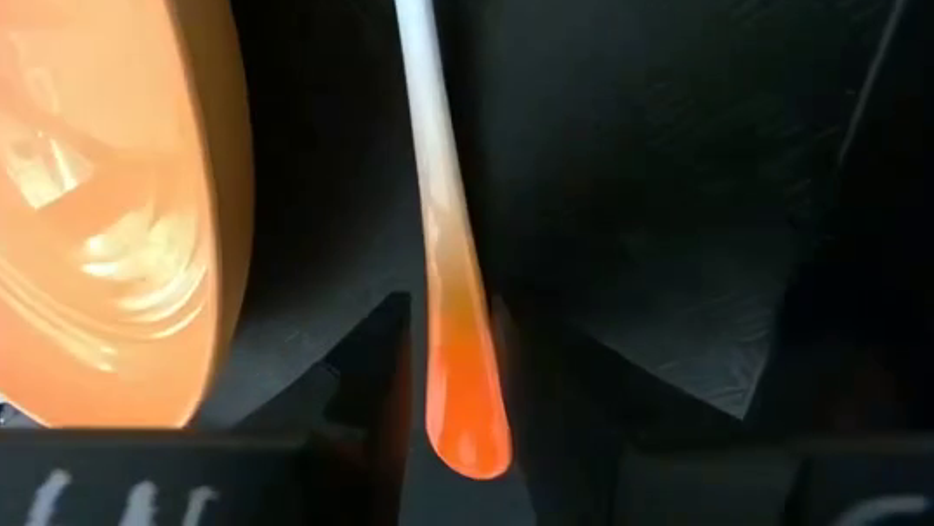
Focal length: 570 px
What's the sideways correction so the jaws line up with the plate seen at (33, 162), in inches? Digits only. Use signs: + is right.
-4.9
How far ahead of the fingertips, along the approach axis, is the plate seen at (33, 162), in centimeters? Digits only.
7.4
